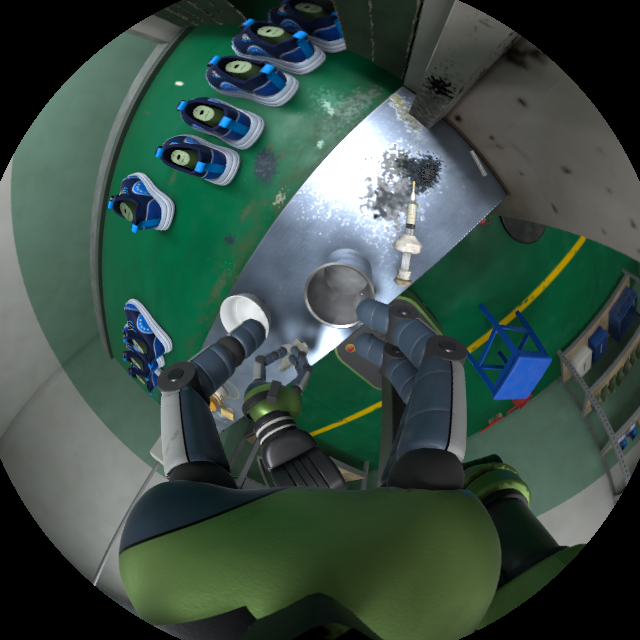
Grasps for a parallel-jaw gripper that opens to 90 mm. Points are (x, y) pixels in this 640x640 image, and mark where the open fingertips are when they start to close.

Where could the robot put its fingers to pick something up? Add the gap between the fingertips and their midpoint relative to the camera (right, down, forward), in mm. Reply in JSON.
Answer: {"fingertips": [[385, 229], [429, 249]], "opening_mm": 68, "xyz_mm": [120, -110, 255]}

